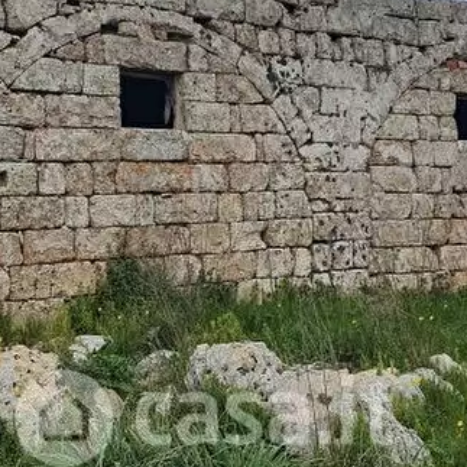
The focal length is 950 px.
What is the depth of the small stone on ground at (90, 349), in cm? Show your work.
Opposite edges: (72, 362), (105, 336)
Actual size ≈ 29.4 cm
Size in the image = √((105 − 72)² + (362 − 336)²) = 42 px
Distance = focal length × actual size ÷ size in the image = 950 × 29.4 ÷ 42 = 665.0 cm
